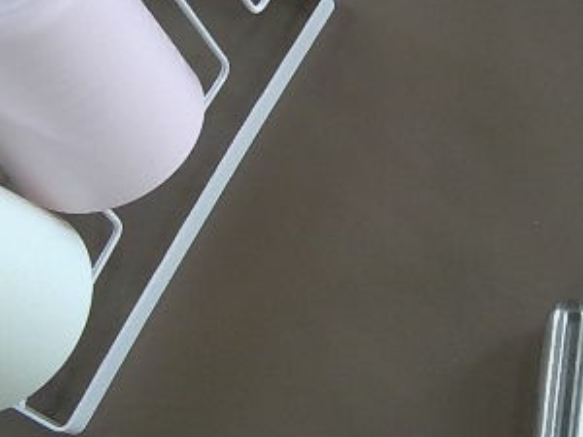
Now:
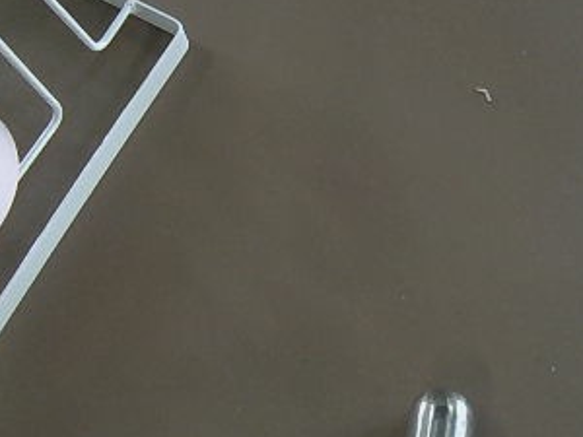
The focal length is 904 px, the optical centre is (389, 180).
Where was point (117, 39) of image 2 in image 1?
[272, 3]
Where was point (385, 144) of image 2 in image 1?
[515, 86]
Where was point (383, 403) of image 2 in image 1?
[520, 314]
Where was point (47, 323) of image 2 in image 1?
[222, 248]
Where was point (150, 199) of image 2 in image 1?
[306, 140]
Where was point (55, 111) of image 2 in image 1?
[223, 65]
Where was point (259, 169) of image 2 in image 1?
[401, 112]
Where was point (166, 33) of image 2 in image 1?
out of view
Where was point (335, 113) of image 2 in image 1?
[467, 60]
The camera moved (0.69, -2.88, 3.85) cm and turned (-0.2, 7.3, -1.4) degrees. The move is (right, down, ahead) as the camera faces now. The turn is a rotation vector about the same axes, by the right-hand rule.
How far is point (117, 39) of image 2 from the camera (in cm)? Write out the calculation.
Same point in image 1: (272, 3)
Lens distortion: small
Without the rotation = (272, 3) rotated by (0.2, -7.3, 1.4) degrees = (157, -9)
Disparity in y = -9 - 39 = -48 px
Pixels from centre = -9 - 180 = -189 px
Depth = (focal length * move down - pixels from centre * move ahead) / disparity = (904 * (-2.88) - (-189) * 3.85) / (-48) = (-2603.52 - (-727.65)) / (-48) = -1875.87 / (-48) = 39.1 cm
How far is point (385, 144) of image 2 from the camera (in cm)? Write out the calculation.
Same point in image 1: (515, 86)
Lens distortion: small
Without the rotation = (515, 86) rotated by (0.2, -7.3, 1.4) degrees = (401, 85)
Disparity in y = 85 - 144 = -59 px
Pixels from centre = 85 - 180 = -95 px
Depth = (focal length * move down - pixels from centre * move ahead) / disparity = (904 * (-2.88) - (-95) * 3.85) / (-59) = (-2603.52 - (-365.75)) / (-59) = -2237.77 / (-59) = 37.9 cm
